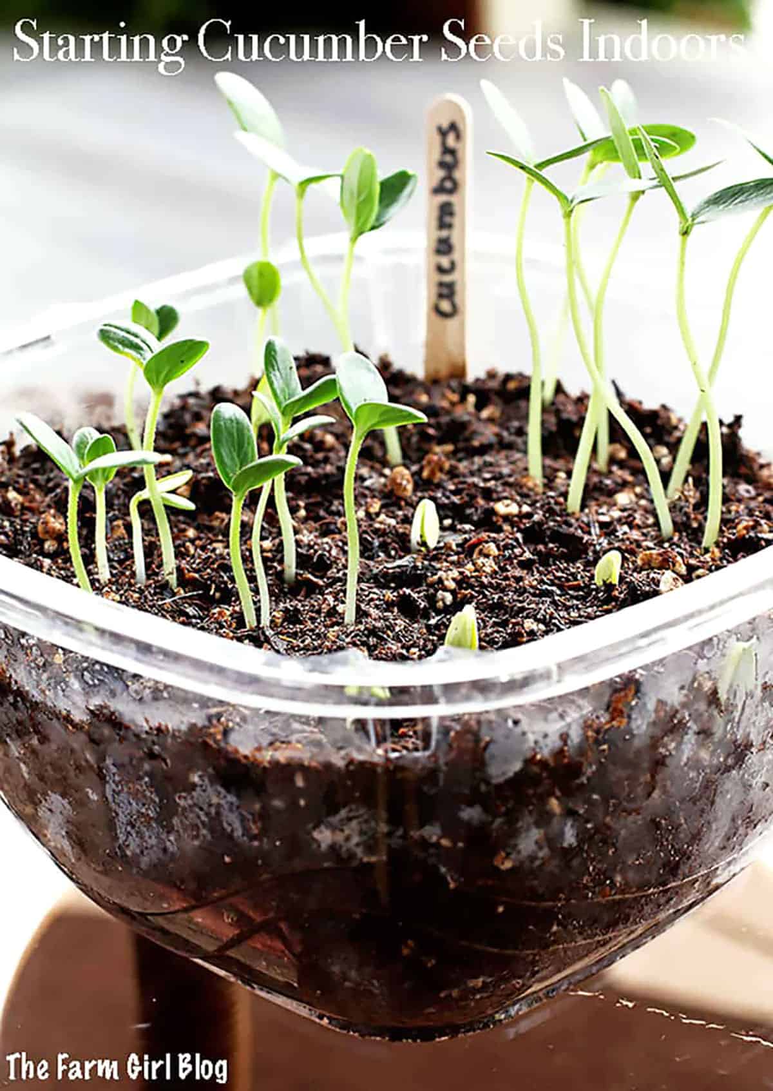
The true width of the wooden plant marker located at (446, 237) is 1.0 centimetres.
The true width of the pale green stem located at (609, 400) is 0.3 centimetres.
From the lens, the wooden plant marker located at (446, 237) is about 64.5 centimetres away.
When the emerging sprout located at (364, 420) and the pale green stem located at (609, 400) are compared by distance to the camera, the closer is the emerging sprout.
